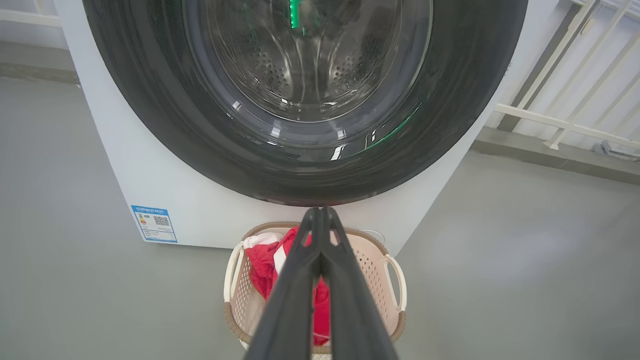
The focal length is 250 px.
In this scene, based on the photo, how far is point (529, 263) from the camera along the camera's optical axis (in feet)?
2.398

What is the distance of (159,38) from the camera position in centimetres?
28.3

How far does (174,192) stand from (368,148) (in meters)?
0.366

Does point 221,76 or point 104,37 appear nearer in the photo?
point 104,37

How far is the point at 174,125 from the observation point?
0.332 metres

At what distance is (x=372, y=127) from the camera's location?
0.389 metres

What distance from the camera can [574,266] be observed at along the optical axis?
2.472ft

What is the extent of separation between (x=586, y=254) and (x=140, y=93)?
1.332 m

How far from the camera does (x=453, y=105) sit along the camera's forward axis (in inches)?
12.78

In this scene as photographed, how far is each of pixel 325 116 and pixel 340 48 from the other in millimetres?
103

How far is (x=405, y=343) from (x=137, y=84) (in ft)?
2.115

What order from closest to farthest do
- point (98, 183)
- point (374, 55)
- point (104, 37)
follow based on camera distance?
point (104, 37)
point (374, 55)
point (98, 183)

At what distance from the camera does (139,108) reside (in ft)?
1.038

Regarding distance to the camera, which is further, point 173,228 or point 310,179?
point 173,228

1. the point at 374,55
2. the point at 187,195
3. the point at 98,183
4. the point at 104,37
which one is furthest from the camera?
the point at 98,183

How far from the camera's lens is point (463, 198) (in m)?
0.927

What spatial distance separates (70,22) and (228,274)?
39.6 centimetres

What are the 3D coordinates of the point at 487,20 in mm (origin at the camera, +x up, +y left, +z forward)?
(171, -187, 261)

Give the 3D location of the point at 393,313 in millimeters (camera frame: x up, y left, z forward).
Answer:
(-239, -127, 411)

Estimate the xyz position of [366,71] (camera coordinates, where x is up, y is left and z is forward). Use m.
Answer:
(0.152, -0.070, 0.361)

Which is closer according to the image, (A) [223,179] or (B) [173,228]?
(A) [223,179]

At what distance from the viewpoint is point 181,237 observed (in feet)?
1.785

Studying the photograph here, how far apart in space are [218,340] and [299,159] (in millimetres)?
369
